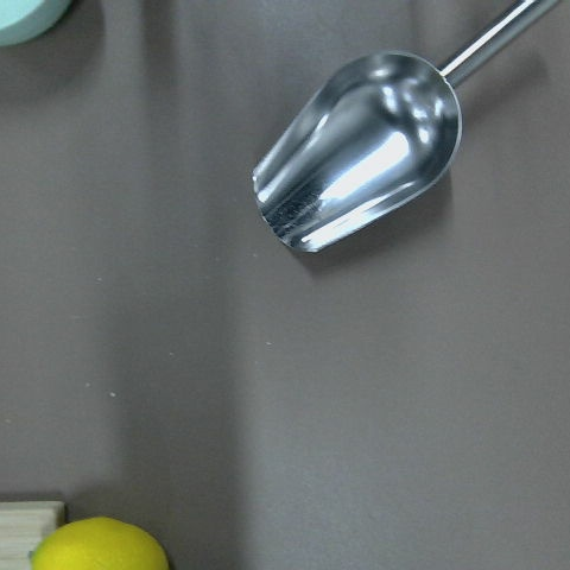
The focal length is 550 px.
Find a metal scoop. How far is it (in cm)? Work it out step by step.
Pixel: (374, 137)
Edge pixels: (359, 59), (454, 154)
Apparent size = √((454 - 359)² + (154 - 59)²) = 134 px
Actual size ≈ 8.7 cm
Distance = focal length × actual size / apparent size = 550 × 8.7 / 134 = 35.7 cm
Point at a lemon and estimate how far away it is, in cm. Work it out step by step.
Pixel: (100, 543)
Edge pixels: (40, 543), (158, 543)
Apparent size = 158 - 40 = 118 px
Actual size ≈ 7.3 cm
Distance = focal length × actual size / apparent size = 550 × 7.3 / 118 = 34.0 cm
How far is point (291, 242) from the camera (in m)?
0.382
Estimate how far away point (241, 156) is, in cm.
40.1
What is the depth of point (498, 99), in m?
0.391
